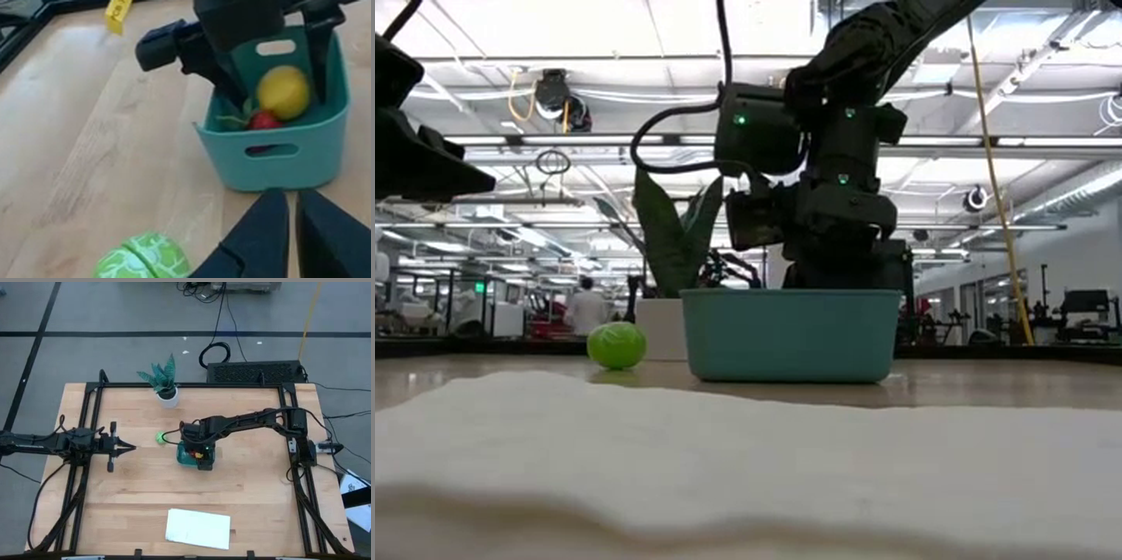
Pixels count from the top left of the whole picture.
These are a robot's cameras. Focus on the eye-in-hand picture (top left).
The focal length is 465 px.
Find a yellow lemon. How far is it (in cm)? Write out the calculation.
Location: (282, 92)
Opposite edges: (257, 92), (310, 92)
Span in pixels = 310 - 257 = 53 px
Physical span ~ 4.2 cm
Distance from the camera = focal length * physical span / span in pixels = 465 * 4.2 / 53 = 36.8 cm
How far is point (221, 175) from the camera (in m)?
0.32
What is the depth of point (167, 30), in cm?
33.9
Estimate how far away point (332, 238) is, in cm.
7.9
